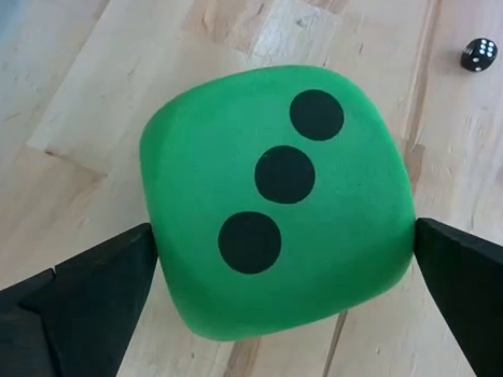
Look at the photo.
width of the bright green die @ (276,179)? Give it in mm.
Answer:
About 75 millimeters across.
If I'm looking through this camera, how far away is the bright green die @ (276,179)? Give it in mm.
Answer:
Depth: 100 millimeters.
